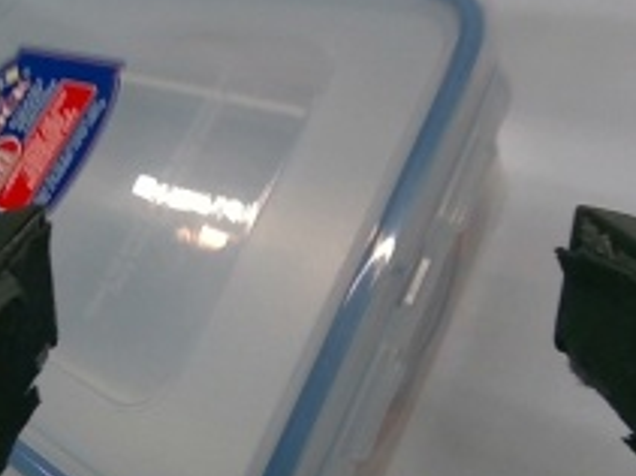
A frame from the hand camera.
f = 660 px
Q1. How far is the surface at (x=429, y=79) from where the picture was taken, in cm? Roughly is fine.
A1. 12 centimeters

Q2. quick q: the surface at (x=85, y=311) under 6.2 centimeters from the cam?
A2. No

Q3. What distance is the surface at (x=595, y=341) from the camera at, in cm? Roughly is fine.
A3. 9 centimeters

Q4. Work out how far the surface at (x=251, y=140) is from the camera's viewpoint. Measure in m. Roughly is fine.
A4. 0.13 meters

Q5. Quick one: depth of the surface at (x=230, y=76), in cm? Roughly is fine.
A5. 14 centimeters

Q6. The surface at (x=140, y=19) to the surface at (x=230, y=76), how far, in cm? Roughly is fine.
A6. 4 centimeters

